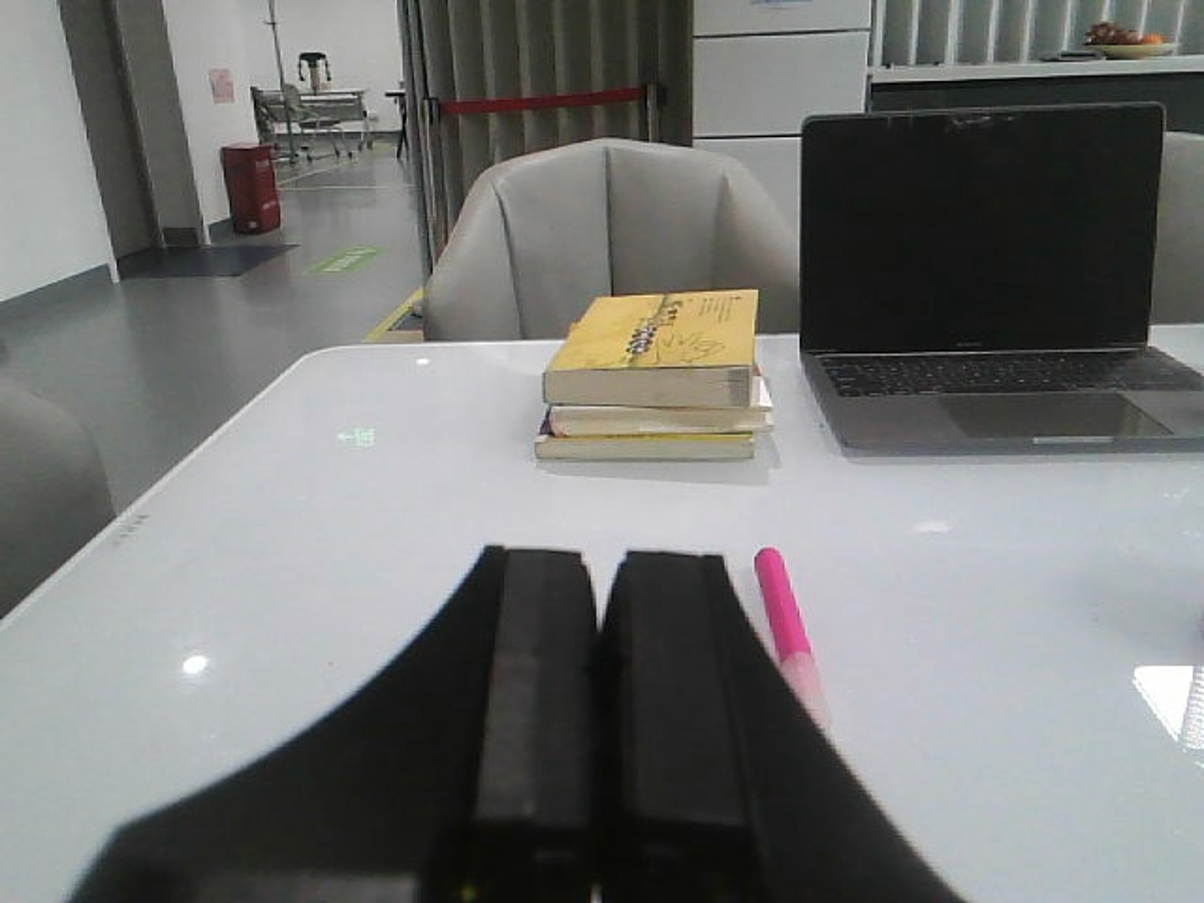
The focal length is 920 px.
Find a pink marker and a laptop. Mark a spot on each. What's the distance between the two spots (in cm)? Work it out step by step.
Pink marker: at (792, 644), depth ~ 41.9 cm
Laptop: at (975, 245), depth ~ 80.6 cm
Difference in the image plane ~ 34.4 cm
Depth difference = 80.6 - 41.9 = 38.7 cm
Straight-line distance = sqrt(difference in the image plane**2 + depth difference**2) = sqrt(34.4**2 + 38.7**2) = 51.8 cm
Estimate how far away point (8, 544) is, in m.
0.710
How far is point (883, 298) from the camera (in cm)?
81.9
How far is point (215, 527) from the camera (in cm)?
58.3
